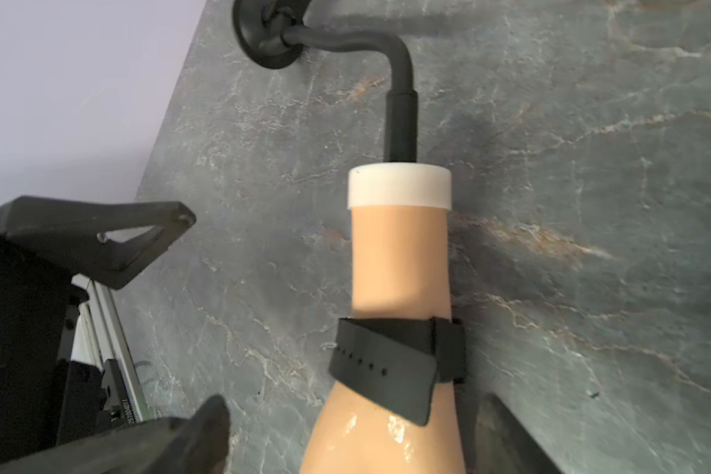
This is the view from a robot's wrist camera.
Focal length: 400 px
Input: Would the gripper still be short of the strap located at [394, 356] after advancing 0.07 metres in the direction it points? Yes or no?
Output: No.
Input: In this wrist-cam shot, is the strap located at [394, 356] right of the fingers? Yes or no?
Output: Yes.
